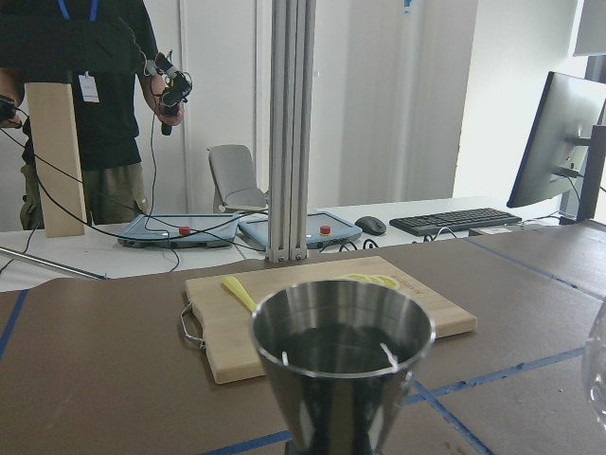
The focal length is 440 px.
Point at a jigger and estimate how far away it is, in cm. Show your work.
Location: (335, 403)
Endpoints: (263, 367), (415, 367)
Span in pixels = 415 - 263 = 152 px
True span ≈ 6.0 cm
Depth = focal length · true span / span in pixels = 440 · 6.0 / 152 = 17.4 cm
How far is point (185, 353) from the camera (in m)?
0.49
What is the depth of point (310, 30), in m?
0.66
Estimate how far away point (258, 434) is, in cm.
37.7
